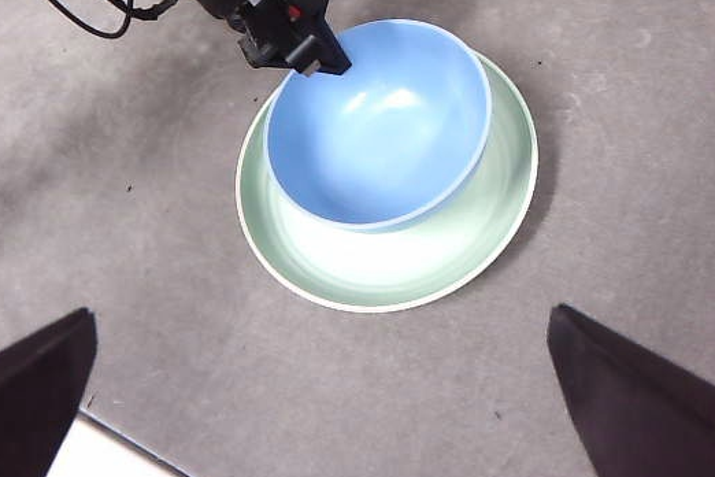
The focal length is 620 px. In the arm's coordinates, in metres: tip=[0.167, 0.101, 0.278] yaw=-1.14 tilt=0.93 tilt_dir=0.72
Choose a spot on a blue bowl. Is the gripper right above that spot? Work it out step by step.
Blue bowl: pixel (370, 145)
Going straight down, the gripper lands at: (489, 453)
Gap right in the image ≈ -0.051 m
Gap up in the image ≈ 0.190 m
Image right, in the arm's axes = (cos(yaw), sin(yaw)) = (cos(-1.14), sin(-1.14)) = (0.418, -0.909)
Image up, in the arm's axes = (-sin(yaw), cos(yaw)) = (0.909, 0.418)
Move = gap right · image right + gap up · image up = -0.051 · (0.418, -0.909) + 0.190 · (0.909, 0.418) = (0.151, 0.126) m
Goal = tip + move = (0.167, 0.101) + (0.151, 0.126) = (0.318, 0.227) m
Distance to move = √(0.151² + 0.126²) = 0.197 m
Lined up (within 0.02 m)? 0.197 ≥ 0.02, so no
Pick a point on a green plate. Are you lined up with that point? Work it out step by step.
Green plate: pixel (343, 269)
Going straight down, the gripper lands at: (489, 453)
Gap right in the image ≈ -0.078 m
Gap up in the image ≈ 0.110 m
Image right, in the arm's axes = (cos(yaw), sin(yaw)) = (cos(-1.14), sin(-1.14)) = (0.418, -0.909)
Image up, in the arm's axes = (-sin(yaw), cos(yaw)) = (0.909, 0.418)
Move = gap right · image right + gap up · image up = -0.078 · (0.418, -0.909) + 0.110 · (0.909, 0.418) = (0.067, 0.117) m
Goal = tip + move = (0.167, 0.101) + (0.067, 0.117) = (0.234, 0.218) m
Distance to move = √(0.067² + 0.117²) = 0.135 m
Lined up (within 0.02 m)? 0.135 ≥ 0.02, so no
